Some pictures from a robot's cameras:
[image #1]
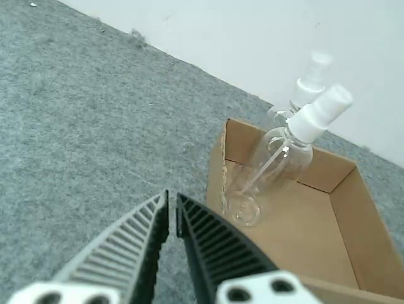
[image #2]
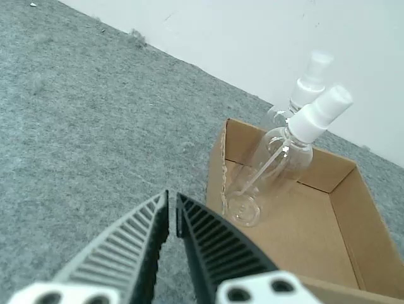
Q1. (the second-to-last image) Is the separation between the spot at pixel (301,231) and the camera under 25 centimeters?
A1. no

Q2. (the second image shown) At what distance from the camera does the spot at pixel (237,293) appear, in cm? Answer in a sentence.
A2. Relative to the camera, the spot at pixel (237,293) sits at a depth of 7.5 centimeters.

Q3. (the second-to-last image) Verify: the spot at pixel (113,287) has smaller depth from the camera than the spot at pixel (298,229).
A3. yes

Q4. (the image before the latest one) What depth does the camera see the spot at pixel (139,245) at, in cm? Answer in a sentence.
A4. The spot at pixel (139,245) appears at a camera distance of 10.0 centimeters.

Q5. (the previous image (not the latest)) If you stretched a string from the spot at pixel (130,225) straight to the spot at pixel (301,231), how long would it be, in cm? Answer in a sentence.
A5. The estimated distance from the spot at pixel (301,231) to the spot at pixel (130,225) is 35.2 centimeters.

